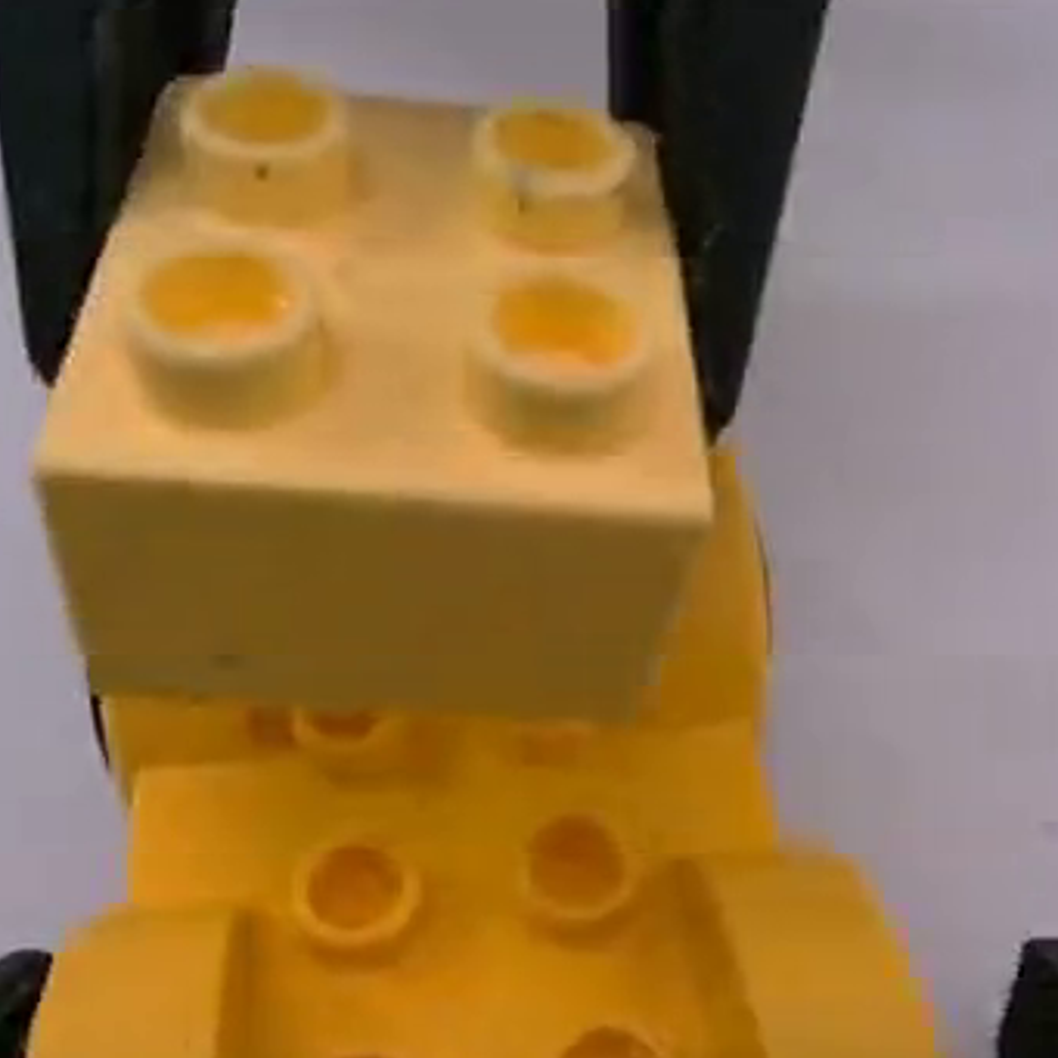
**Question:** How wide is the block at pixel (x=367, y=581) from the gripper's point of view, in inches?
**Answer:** Best guess: 1.3 in.

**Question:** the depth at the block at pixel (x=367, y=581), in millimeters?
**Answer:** Close to 62 mm.

